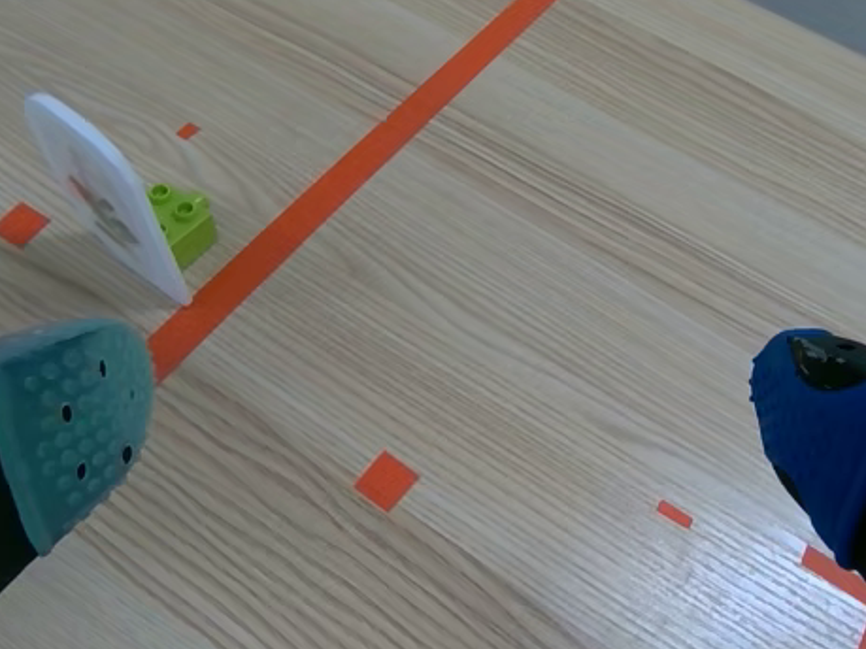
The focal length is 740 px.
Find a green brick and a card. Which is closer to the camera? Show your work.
Green brick: pixel (183, 221), depth ≈ 33.2 cm
Card: pixel (102, 195), depth ≈ 29.0 cm
Comparison: 29.0 < 33.2
Closer to the camera: card
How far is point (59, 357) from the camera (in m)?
0.089
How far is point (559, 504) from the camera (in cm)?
30.6
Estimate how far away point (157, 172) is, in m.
0.367
